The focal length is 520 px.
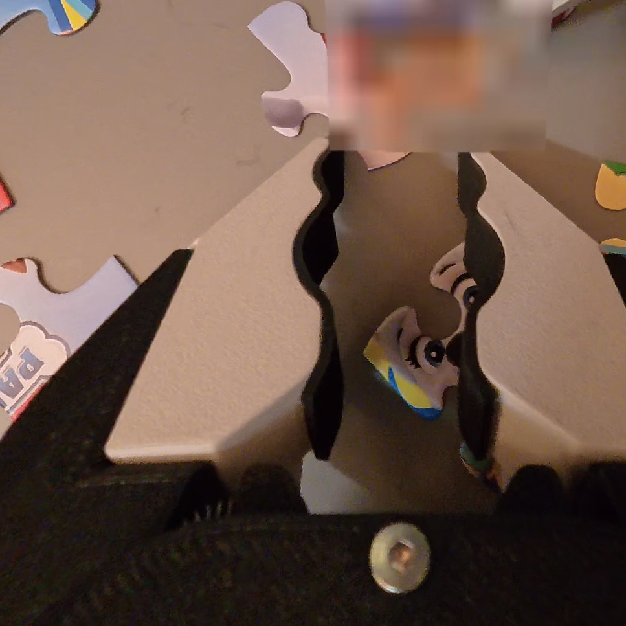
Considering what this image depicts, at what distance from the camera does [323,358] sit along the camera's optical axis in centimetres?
7.9

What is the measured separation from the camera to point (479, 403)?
0.076 meters

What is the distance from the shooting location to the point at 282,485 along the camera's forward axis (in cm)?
6.6

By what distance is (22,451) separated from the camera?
0.248 ft

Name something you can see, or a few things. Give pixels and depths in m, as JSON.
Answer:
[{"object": "cartoon eye", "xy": [413, 354], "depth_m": 0.145}]

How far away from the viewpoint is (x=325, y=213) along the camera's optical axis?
10.4 cm

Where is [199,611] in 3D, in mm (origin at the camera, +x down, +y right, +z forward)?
(25, -9, 56)

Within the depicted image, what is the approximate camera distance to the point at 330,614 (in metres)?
0.054

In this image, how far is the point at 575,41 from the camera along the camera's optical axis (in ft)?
0.457

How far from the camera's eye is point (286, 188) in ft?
0.366
